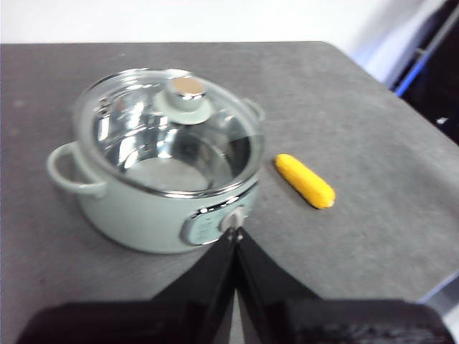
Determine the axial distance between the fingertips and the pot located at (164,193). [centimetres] Roughly 19.4 cm.
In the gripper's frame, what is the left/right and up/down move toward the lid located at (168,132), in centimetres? It's 10.2 cm to the left and 4.7 cm down.
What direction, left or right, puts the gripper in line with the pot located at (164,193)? Left, as far as I can tell.
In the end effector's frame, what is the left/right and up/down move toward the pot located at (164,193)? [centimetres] The alignment correction needed for the pot located at (164,193) in the end effector's frame is 7.3 cm to the left and 6.8 cm down.
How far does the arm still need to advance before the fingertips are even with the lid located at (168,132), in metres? Still 0.379 m.
